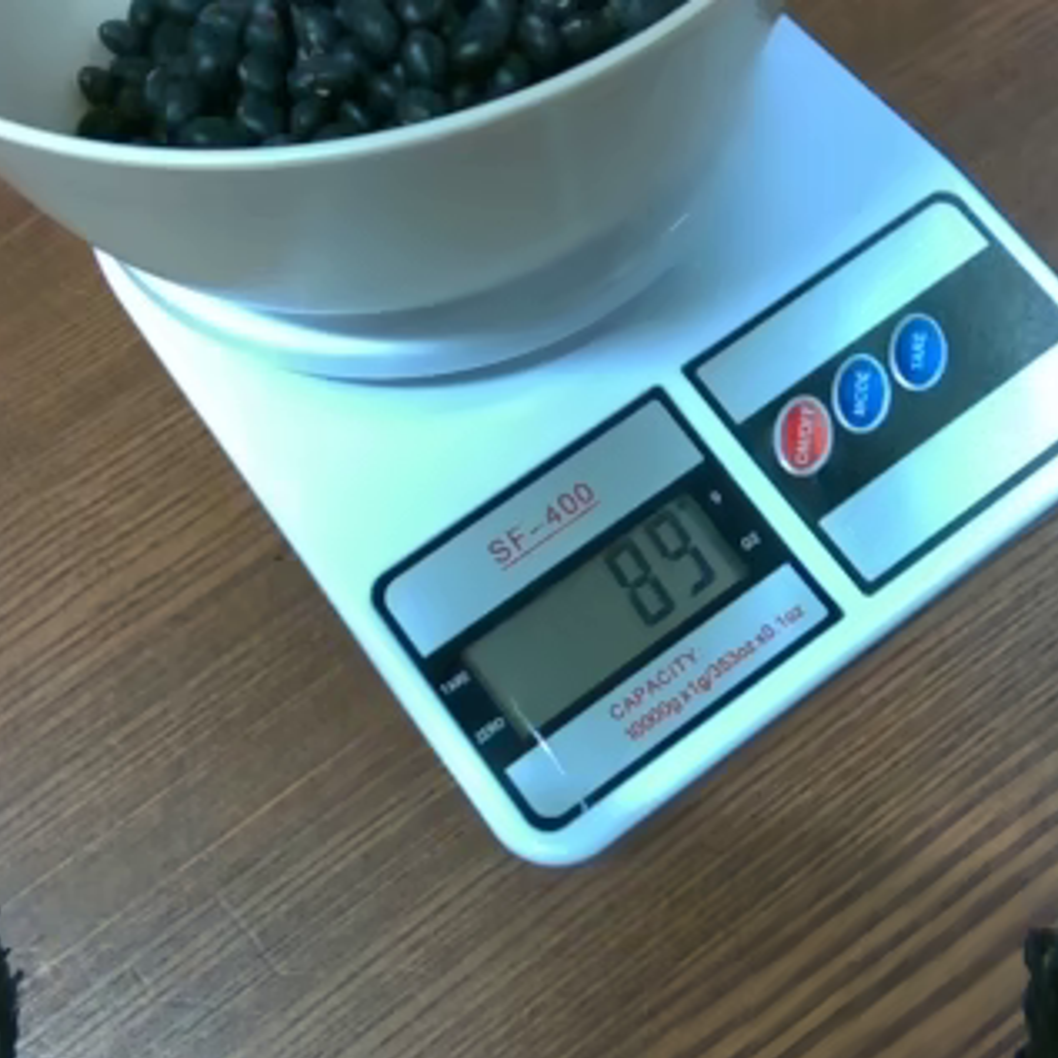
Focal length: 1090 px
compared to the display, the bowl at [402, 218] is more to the left in this shot.
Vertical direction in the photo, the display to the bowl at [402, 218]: up.
